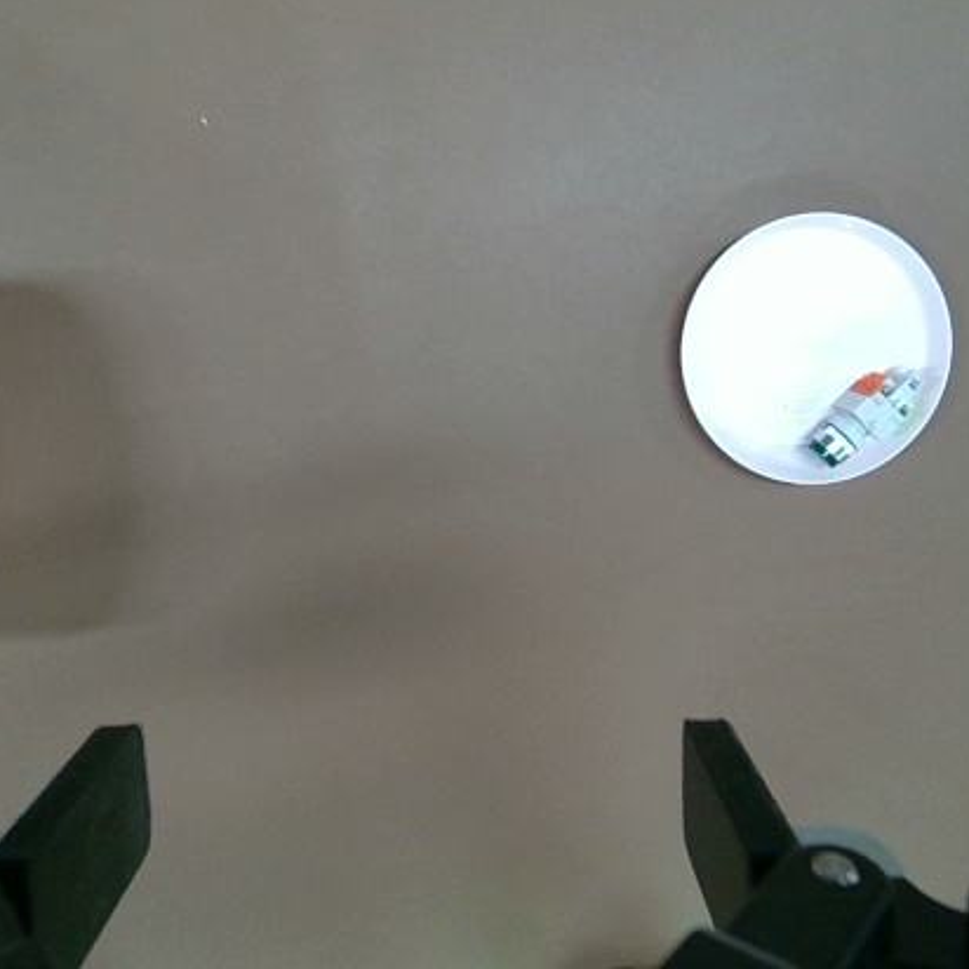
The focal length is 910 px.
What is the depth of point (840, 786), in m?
0.673
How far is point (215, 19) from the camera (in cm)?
60.8
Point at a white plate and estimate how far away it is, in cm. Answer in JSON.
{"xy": [817, 299], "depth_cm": 62.4}
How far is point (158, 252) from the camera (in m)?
0.627
